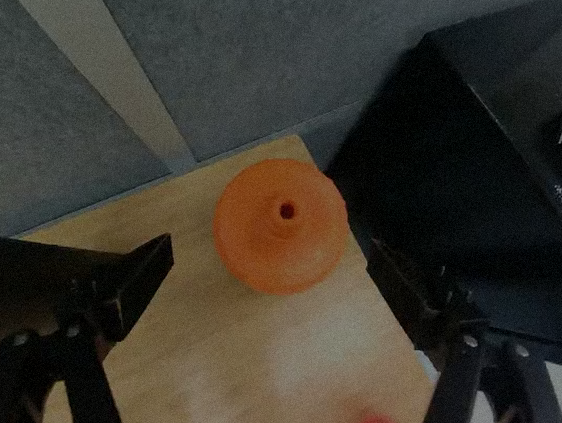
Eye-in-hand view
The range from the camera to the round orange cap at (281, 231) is 4in.
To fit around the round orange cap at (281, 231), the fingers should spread 3in.
